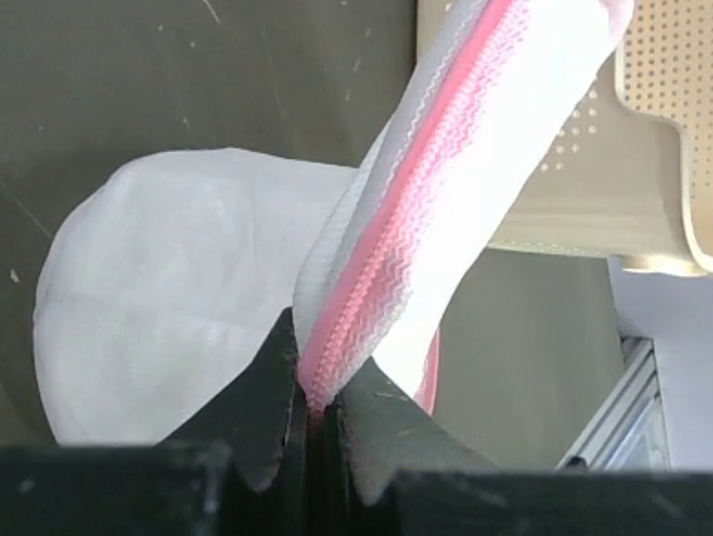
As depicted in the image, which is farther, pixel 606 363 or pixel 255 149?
pixel 606 363

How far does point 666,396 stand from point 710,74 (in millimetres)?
444

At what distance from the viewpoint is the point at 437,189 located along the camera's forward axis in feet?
0.328

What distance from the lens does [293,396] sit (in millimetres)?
97

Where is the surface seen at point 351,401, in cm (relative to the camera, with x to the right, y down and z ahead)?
(-0.1, 1.7, 9.4)

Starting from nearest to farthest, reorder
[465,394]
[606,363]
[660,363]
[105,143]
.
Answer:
[105,143], [465,394], [606,363], [660,363]

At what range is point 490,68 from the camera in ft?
0.336

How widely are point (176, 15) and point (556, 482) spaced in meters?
0.385

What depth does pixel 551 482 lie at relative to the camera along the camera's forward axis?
0.111 feet

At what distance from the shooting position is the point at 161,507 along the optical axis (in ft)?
0.107

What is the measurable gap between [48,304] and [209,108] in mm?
145

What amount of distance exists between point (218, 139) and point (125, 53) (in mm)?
71

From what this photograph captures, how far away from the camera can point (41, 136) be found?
323mm

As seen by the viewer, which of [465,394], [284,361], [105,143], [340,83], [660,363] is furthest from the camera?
[660,363]

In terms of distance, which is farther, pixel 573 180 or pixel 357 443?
pixel 573 180

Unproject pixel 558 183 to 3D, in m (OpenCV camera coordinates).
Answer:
(0.125, -0.053, 0.449)

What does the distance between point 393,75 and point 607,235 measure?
185mm

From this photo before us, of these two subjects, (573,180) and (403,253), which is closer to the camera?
(403,253)

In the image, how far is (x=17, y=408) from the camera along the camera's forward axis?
0.324m

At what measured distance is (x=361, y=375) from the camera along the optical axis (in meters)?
0.104

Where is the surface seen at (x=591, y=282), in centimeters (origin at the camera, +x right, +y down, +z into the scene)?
(24.6, 1.5, 76.8)

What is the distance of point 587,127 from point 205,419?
1.278 feet

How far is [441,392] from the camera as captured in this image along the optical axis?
57.5 centimetres
